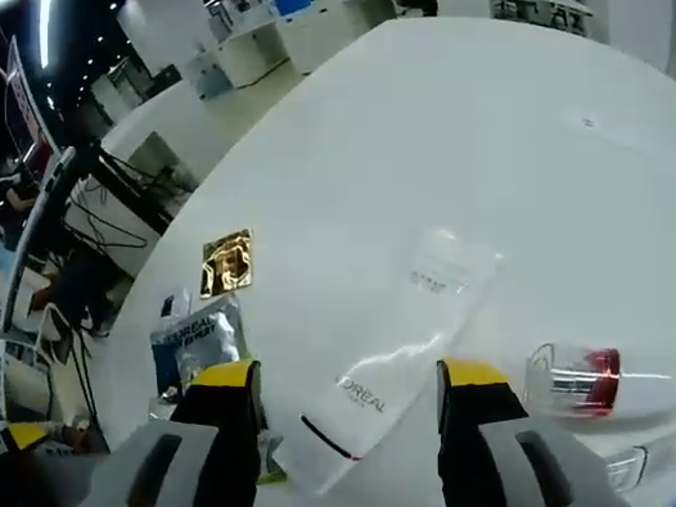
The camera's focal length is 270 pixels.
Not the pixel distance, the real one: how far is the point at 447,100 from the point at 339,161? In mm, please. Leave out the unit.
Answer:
159
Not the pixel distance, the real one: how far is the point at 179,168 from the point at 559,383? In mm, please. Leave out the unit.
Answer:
2015
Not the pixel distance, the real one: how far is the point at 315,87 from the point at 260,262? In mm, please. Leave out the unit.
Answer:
338
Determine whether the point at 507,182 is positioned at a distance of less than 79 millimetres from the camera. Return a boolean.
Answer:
false
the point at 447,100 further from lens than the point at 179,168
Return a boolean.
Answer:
false
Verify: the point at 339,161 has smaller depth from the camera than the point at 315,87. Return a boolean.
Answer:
true
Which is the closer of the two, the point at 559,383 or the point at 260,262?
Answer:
point at 559,383
